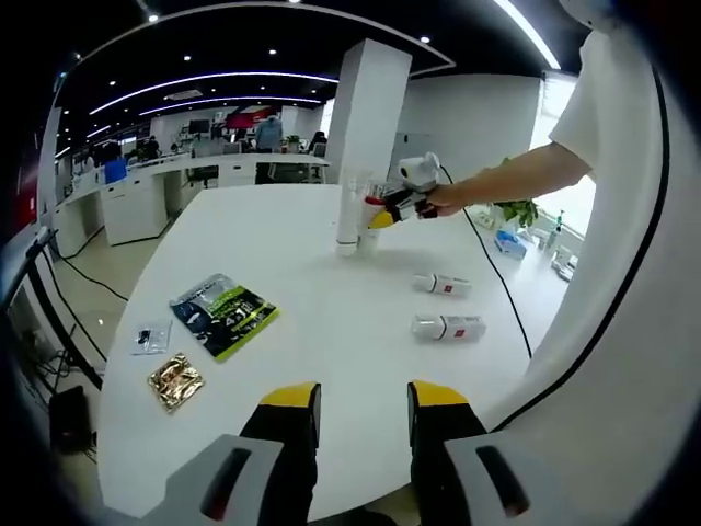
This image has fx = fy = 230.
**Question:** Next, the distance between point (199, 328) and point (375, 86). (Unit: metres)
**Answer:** 2.951 metres

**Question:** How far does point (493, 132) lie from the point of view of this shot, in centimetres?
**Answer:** 197.7 centimetres

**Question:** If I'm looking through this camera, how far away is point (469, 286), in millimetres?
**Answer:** 427 millimetres

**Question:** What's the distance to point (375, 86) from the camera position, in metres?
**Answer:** 2.033 metres

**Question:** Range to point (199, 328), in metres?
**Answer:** 0.246 metres

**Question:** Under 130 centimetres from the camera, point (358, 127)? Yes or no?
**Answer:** No

